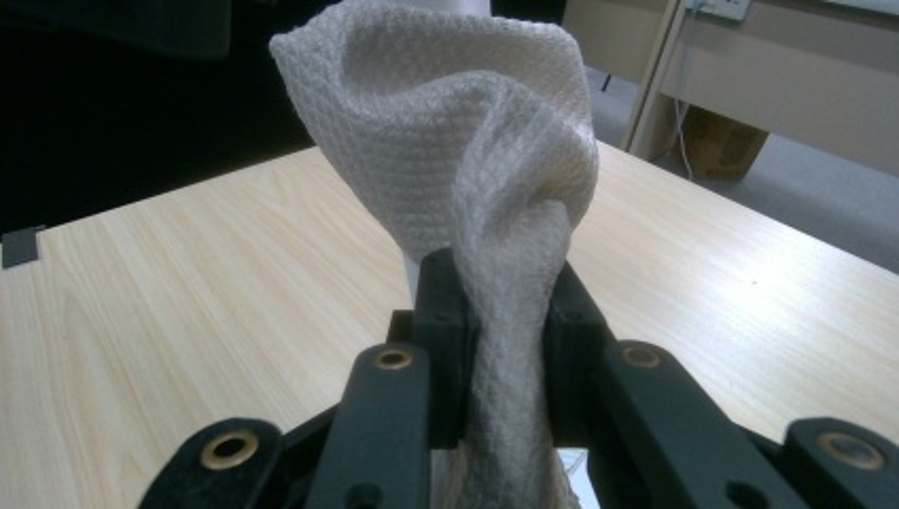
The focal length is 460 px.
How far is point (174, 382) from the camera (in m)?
0.274
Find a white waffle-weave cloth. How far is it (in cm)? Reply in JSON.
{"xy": [456, 138], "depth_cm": 9.1}
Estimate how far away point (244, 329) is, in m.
0.307
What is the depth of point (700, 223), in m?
0.439
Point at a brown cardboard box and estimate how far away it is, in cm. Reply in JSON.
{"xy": [728, 143], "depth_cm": 168.3}
